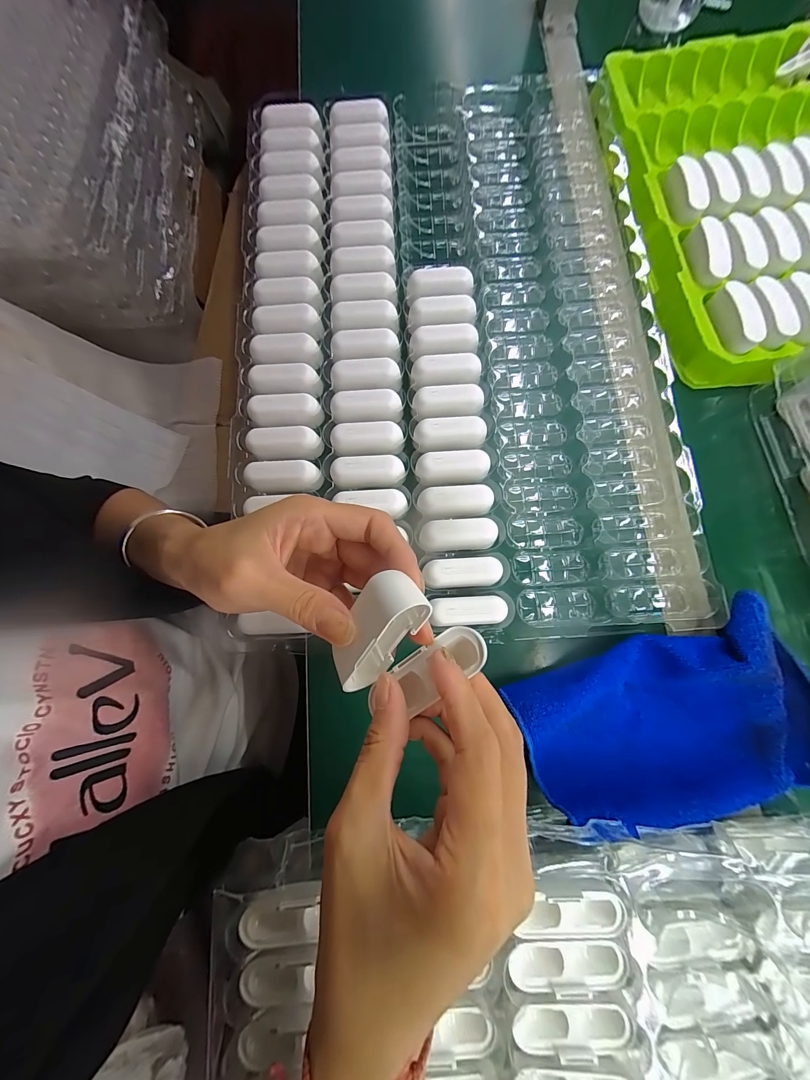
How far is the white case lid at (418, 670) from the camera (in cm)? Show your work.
Edges: (403, 695), (482, 637)
Physical span ≈ 4.7 cm
Span in pixels = √((482 − 403)² + (695 − 637)²) = 98 px
Focal length ≈ 340 px
Distance = focal length × physical span / span in pixels = 340 × 4.7 / 98 = 16.3 cm
